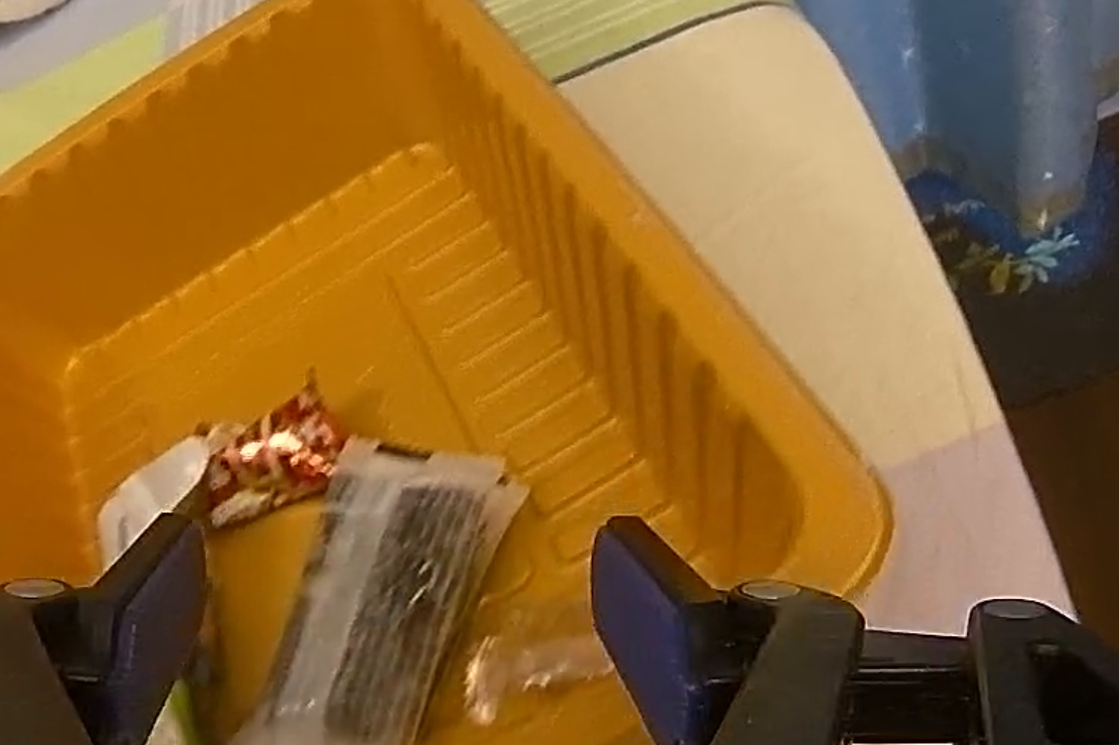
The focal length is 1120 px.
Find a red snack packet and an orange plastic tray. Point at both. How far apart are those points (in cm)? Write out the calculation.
Red snack packet: pixel (271, 462), depth ≈ 29.8 cm
Orange plastic tray: pixel (355, 192), depth ≈ 38.0 cm
Difference across the image ≈ 8.1 cm
Depth difference = 38.0 − 29.8 = 8.2 cm
Straight-line distance = √(difference across the image² + depth difference²) = √(8.1² + 8.2²) = 11.5 cm
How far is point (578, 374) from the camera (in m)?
0.290
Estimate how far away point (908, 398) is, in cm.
24.2
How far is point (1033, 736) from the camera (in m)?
0.064
